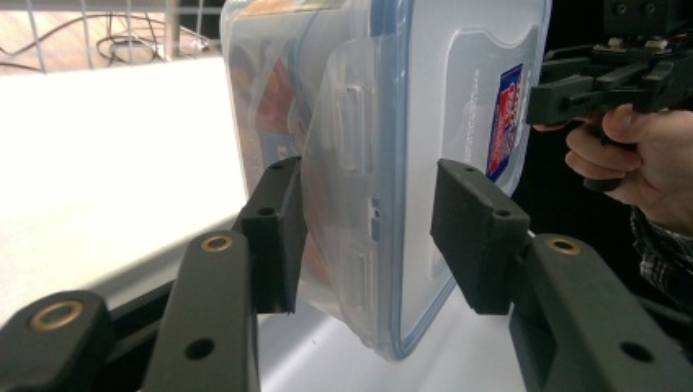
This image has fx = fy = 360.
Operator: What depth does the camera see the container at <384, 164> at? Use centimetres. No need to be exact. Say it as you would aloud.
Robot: Eleven centimetres.
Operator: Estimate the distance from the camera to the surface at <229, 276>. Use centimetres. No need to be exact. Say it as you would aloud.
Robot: Seven centimetres.
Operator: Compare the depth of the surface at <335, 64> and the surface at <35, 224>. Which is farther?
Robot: The surface at <35, 224>.
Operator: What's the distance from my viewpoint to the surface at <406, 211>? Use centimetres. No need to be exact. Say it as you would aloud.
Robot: Twelve centimetres.
